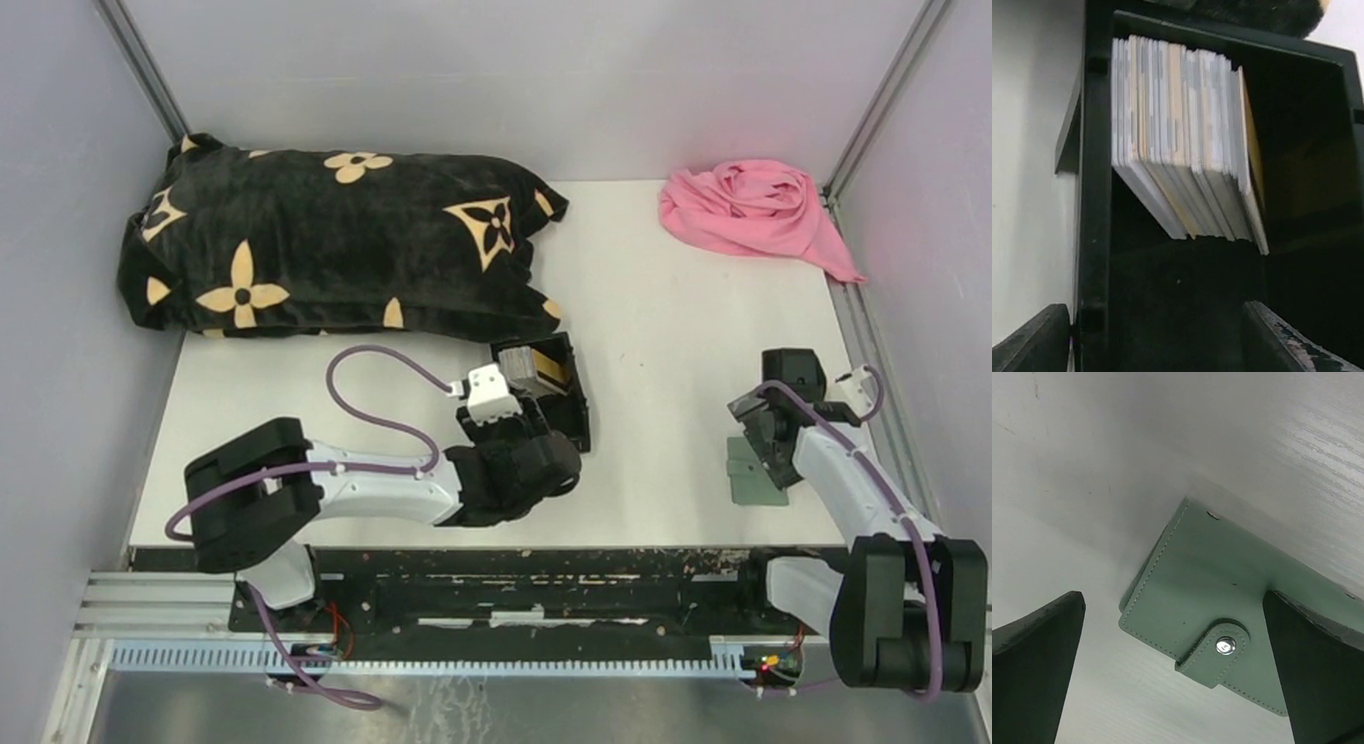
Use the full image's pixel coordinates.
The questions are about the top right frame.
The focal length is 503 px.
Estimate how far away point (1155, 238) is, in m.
0.245
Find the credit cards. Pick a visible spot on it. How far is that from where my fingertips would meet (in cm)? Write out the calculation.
Where the fingertips would meet: pixel (1155, 315), depth ~ 14.9 cm
Credit cards: pixel (1184, 124), depth ~ 19.0 cm
Ahead = object depth - fingertip depth = 19.0 - 14.9 = 4.1 cm
Right of the fingertips ~ 1.1 cm
Down from the fingertips ~ -6.7 cm
Total distance = sqrt(ahead**2 + right**2 + down**2) = sqrt(4.1**2 + 1.1**2 + (-6.7)**2) = 7.9 cm
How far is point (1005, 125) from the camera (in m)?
0.239
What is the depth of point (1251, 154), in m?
0.211
